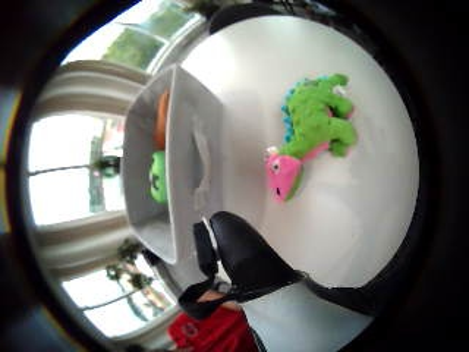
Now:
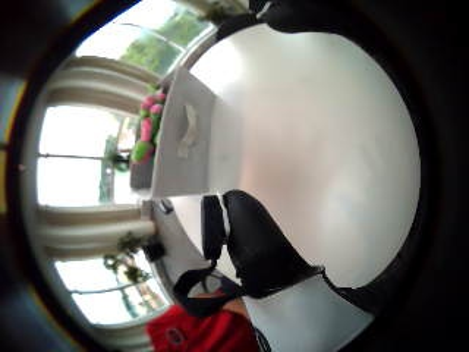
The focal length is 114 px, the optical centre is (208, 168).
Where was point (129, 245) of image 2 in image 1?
[128, 252]
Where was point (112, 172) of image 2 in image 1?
[100, 177]
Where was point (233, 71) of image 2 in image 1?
[245, 77]
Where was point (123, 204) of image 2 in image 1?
[117, 211]
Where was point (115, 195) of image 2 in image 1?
[106, 203]
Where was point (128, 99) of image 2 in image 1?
[110, 97]
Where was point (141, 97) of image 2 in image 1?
[124, 95]
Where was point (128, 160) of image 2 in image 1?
[115, 164]
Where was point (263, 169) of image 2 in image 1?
[285, 208]
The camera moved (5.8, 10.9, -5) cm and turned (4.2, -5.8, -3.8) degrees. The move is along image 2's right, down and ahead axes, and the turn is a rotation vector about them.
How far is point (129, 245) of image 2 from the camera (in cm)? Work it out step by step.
Same point in image 1: (128, 252)
Lens distortion: too large to triangulate
Depth by eye ~ 138.9 cm
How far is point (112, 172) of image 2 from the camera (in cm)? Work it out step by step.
Same point in image 1: (100, 177)
Lens distortion: too large to triangulate
Depth by eye ~ 196.2 cm
